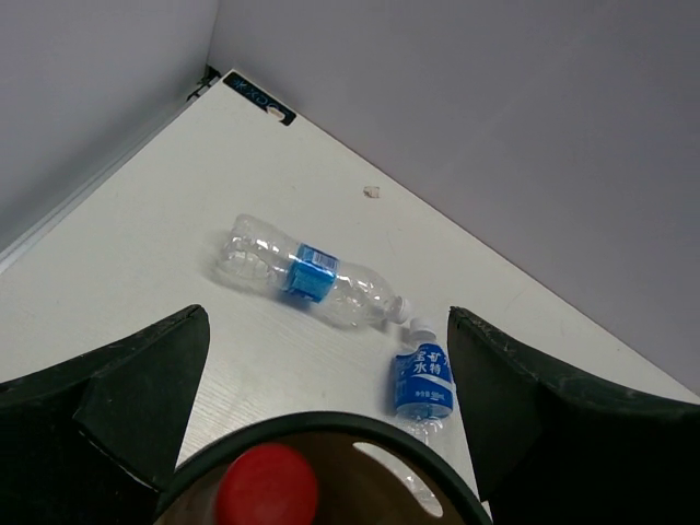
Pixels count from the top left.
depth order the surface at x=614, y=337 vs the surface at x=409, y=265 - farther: The surface at x=614, y=337
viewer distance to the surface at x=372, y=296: 507 millimetres
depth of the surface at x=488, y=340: 108 millimetres
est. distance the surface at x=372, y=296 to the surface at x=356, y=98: 281 millimetres
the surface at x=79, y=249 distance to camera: 423 millimetres
